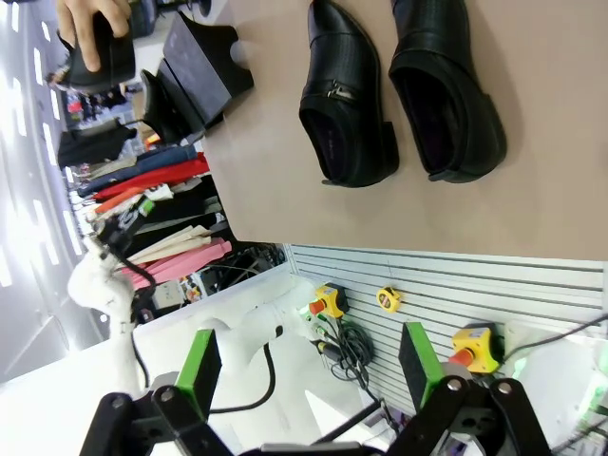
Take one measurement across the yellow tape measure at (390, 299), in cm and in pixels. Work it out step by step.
Physical span ~ 5.8 cm
Edge pixels: (380, 289), (397, 307)
Apparent span = sqrt((397 - 380)**2 + (307 - 289)**2) = 25 px
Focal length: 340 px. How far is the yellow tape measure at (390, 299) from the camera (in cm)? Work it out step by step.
Distance from the camera = focal length * physical span / apparent span = 340 * 5.8 / 25 = 78.9 cm
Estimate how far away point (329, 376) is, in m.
1.33
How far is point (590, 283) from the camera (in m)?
0.37
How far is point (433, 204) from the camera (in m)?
0.42
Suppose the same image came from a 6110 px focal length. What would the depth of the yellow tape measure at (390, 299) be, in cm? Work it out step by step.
Distance from the camera = focal length * physical span / apparent span = 6110 * 5.8 / 25 = 1417.5 cm
